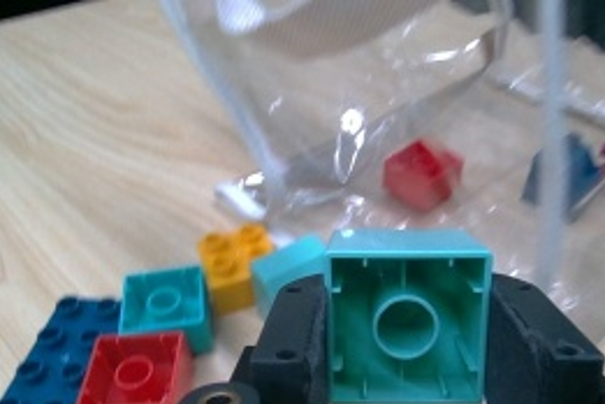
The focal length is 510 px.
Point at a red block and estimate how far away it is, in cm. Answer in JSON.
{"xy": [140, 368], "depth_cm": 18.3}
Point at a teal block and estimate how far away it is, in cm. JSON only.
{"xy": [297, 261], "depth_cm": 20.6}
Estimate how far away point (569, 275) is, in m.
0.250
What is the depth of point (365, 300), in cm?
10.3
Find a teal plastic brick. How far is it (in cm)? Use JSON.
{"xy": [392, 330], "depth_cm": 10.4}
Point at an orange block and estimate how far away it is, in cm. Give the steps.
Position in the image: (228, 251)
Opposite edges: (232, 236), (250, 306)
Span in the image = √((250 − 232)² + (306 − 236)²) = 72 px
Actual span ≈ 3.4 cm
Distance = focal length × actual span ÷ span in the image = 510 × 3.4 ÷ 72 = 24.1 cm
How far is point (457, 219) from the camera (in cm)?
27.5
